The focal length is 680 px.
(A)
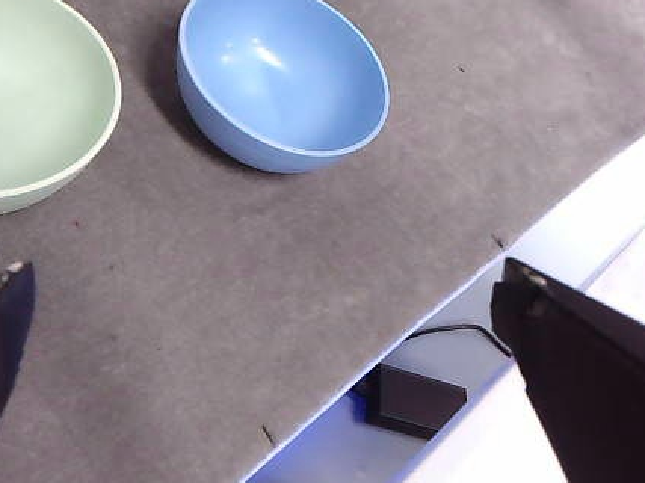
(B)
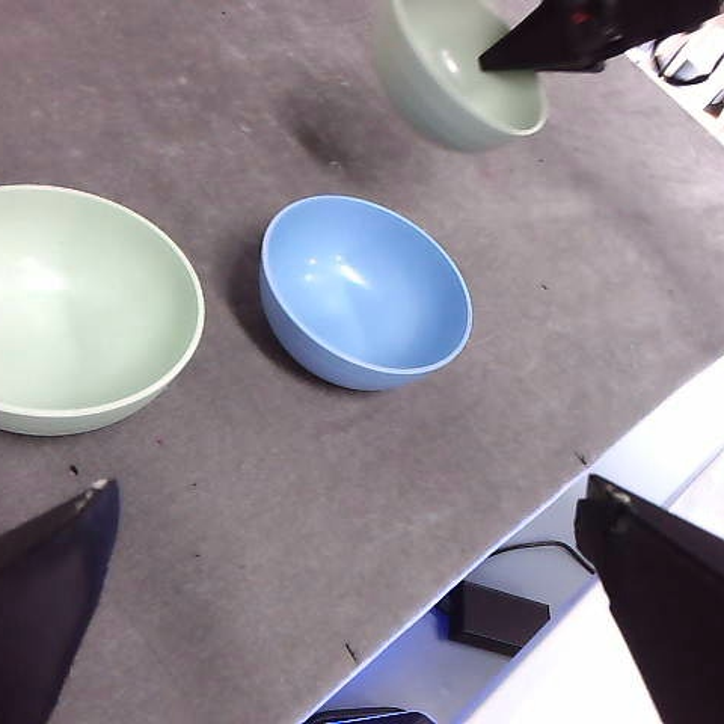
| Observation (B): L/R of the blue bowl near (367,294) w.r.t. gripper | right |
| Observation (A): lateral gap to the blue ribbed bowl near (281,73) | right 1.0 cm |
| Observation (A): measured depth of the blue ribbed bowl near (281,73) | 47.5 cm |
